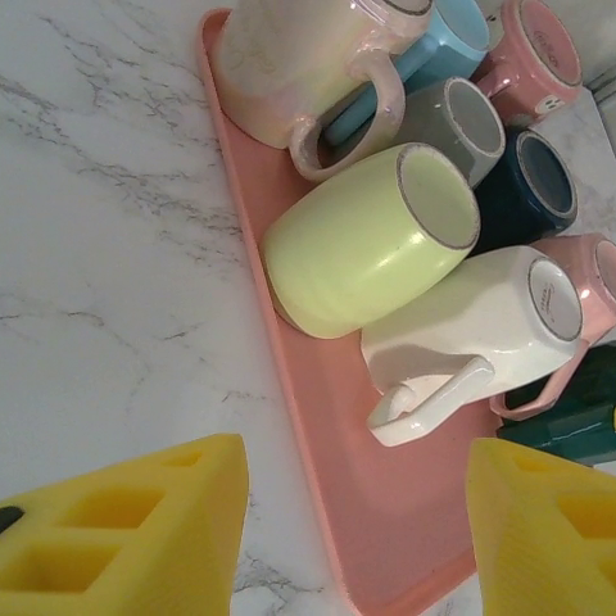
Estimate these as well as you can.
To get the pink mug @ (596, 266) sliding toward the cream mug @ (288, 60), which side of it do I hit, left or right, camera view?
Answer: right
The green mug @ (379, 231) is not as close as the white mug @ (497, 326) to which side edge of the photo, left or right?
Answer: right
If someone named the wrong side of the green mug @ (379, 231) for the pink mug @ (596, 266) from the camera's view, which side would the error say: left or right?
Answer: left
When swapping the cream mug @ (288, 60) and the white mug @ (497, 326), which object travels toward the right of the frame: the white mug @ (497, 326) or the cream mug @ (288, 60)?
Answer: the cream mug
